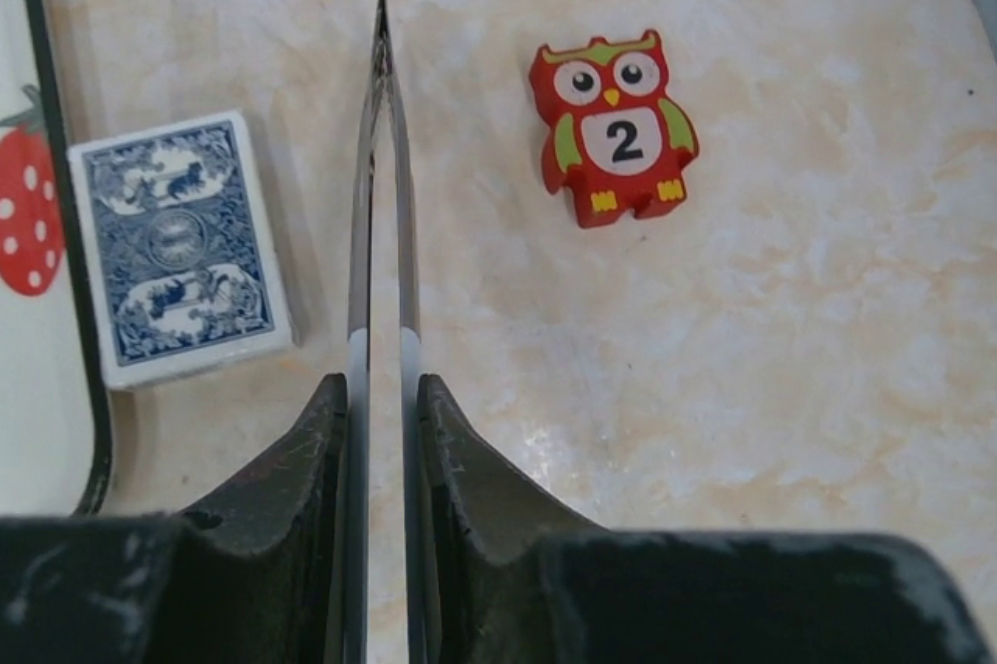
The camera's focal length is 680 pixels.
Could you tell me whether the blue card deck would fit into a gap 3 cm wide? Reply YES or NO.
NO
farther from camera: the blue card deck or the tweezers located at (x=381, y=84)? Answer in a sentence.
Of the two, the blue card deck and the tweezers located at (x=381, y=84), the farther is the tweezers.
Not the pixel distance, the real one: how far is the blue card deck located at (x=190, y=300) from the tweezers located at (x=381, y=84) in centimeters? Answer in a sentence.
Between the blue card deck located at (x=190, y=300) and the tweezers located at (x=381, y=84), the distance is 11.4 cm.
